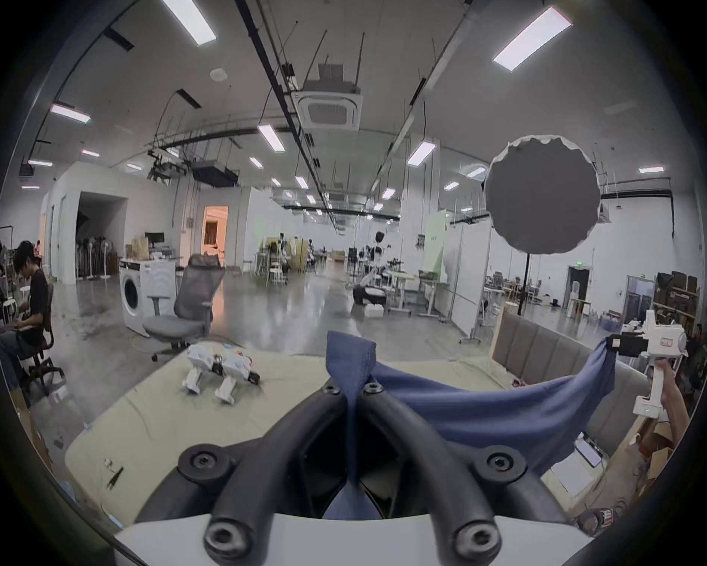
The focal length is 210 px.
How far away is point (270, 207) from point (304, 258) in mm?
2293

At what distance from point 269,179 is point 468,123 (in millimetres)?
6872

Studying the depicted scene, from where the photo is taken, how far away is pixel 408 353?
2.375 m

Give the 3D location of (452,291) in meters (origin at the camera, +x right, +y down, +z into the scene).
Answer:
(1.845, 0.163, 3.671)

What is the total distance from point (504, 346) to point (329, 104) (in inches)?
140.82

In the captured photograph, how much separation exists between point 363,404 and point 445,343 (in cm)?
305.3

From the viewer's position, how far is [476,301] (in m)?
2.750

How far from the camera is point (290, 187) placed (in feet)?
24.214

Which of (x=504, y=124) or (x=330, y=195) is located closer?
(x=504, y=124)

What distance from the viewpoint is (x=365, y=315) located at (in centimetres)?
375.5

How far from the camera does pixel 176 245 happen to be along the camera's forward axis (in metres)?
5.422

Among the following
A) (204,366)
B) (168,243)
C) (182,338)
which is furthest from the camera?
(168,243)

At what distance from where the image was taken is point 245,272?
6.423 metres

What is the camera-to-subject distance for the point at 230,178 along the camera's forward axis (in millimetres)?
5663

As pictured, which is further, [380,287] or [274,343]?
[380,287]

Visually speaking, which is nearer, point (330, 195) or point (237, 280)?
point (237, 280)

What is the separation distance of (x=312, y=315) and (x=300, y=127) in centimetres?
420.9

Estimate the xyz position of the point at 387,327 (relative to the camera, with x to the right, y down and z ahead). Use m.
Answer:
(0.532, 0.701, 3.223)

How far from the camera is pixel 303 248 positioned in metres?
7.371

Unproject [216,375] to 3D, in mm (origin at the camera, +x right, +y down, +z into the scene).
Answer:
(-662, 447, 821)

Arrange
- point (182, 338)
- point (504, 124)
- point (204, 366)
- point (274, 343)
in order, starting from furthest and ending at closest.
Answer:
1. point (504, 124)
2. point (274, 343)
3. point (182, 338)
4. point (204, 366)

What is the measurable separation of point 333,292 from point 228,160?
5.814m

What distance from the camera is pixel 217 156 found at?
5219 millimetres
